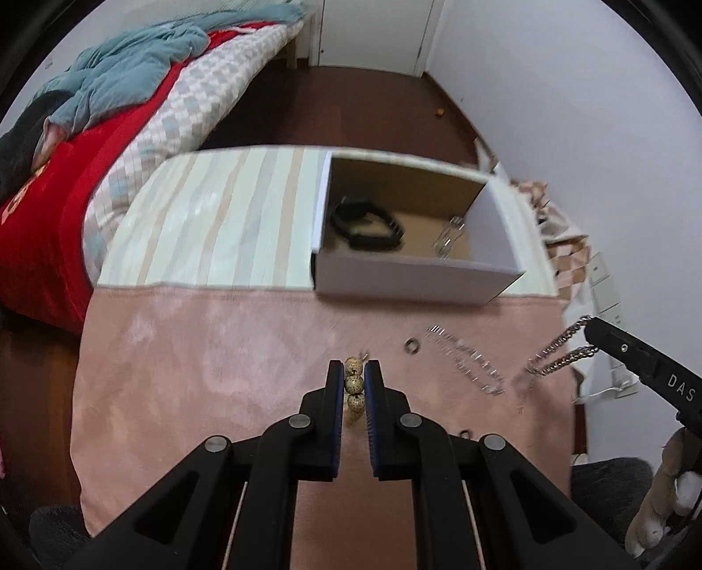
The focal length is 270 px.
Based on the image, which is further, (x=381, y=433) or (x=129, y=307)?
(x=129, y=307)

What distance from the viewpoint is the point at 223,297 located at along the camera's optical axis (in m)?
0.234

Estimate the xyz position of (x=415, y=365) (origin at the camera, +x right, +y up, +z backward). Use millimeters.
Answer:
(57, -71, -228)

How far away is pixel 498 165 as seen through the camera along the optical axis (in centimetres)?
78.7

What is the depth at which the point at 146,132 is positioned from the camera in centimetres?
31.7

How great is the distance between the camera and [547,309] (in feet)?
0.904

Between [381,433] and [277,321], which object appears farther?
[277,321]

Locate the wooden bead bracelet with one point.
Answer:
(353, 386)

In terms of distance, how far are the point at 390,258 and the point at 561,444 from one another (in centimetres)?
28.8

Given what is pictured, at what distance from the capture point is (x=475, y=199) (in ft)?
0.920

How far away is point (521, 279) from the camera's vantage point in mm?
289

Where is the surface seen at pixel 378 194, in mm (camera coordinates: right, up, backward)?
(29, 100, -285)

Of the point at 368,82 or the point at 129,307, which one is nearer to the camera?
the point at 129,307

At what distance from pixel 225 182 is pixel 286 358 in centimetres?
23.6

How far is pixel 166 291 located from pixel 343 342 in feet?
0.606

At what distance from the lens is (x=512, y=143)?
95.2 cm

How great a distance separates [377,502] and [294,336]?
6.32 inches

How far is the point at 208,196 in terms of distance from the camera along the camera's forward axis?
0.949 ft
